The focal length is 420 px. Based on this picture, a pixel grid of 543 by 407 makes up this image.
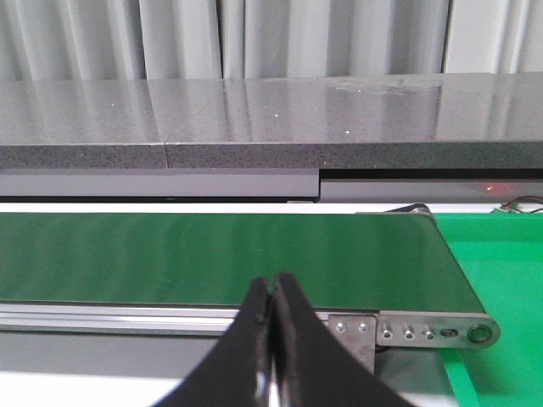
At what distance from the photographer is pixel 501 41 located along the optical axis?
106.3 centimetres

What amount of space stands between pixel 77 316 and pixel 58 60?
1.150 meters

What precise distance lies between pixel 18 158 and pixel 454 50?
40.43 inches

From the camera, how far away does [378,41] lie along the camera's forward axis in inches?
44.06

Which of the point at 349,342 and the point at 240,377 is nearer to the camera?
the point at 240,377

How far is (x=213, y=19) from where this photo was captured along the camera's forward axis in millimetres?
1124

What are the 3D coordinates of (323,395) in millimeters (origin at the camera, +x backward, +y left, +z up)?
(-62, -8, -30)

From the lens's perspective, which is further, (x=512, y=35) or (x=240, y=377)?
(x=512, y=35)

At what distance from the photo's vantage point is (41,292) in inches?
12.89

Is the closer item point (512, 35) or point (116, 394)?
point (116, 394)

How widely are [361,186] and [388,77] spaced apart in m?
0.589

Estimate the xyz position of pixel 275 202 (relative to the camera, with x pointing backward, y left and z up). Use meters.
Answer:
(-0.639, -0.010, -0.013)

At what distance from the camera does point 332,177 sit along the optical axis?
613 millimetres

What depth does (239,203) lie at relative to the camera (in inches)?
25.39

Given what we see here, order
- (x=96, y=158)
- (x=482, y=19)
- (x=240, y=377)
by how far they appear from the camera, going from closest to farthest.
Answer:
(x=240, y=377)
(x=96, y=158)
(x=482, y=19)

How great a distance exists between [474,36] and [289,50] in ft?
1.572

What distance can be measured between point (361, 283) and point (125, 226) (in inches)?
9.45

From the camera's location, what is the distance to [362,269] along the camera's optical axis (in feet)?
1.120

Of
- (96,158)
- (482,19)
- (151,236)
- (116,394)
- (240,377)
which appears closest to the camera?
(240,377)

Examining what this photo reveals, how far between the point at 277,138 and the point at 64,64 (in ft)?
3.133

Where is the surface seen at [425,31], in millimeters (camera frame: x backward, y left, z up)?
(-1101, -409, 423)

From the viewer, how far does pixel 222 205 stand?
0.629 metres

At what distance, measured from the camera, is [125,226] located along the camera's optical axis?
0.423 metres
